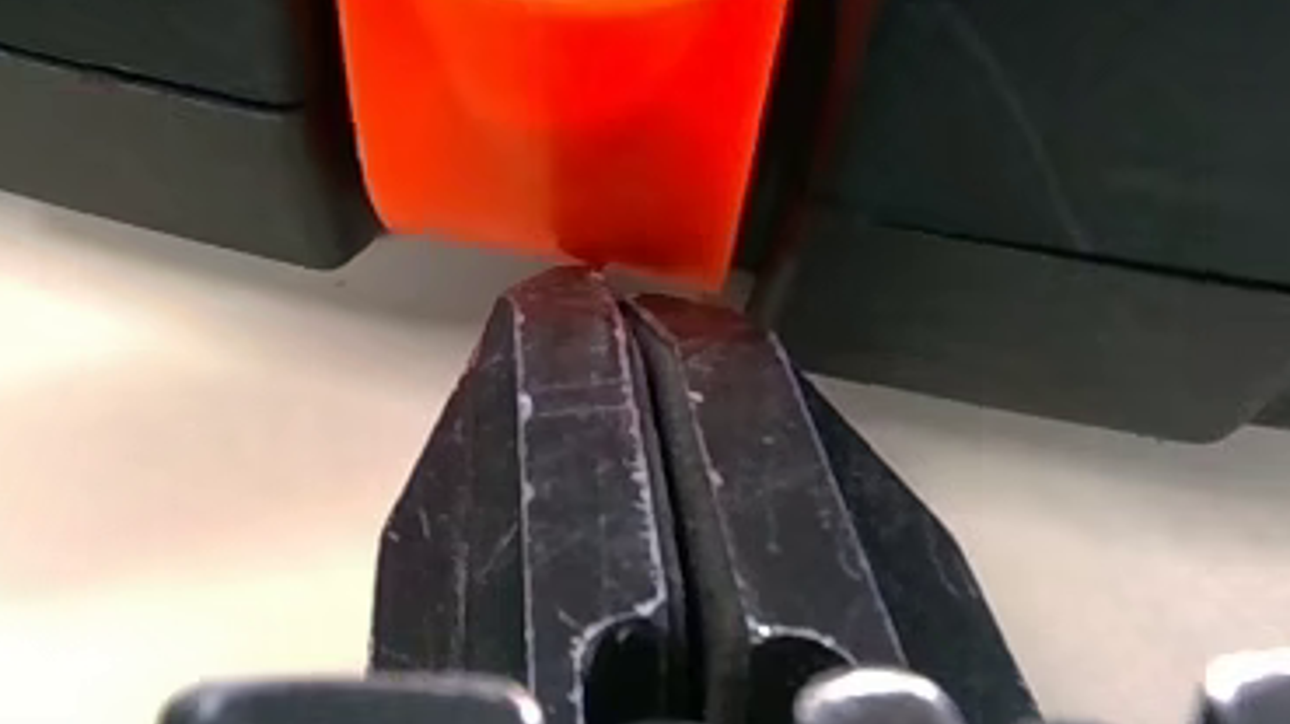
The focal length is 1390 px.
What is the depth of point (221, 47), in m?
0.09
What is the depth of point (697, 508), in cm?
7.0
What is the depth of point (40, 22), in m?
0.10
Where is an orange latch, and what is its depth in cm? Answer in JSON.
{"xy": [561, 96], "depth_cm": 7.9}
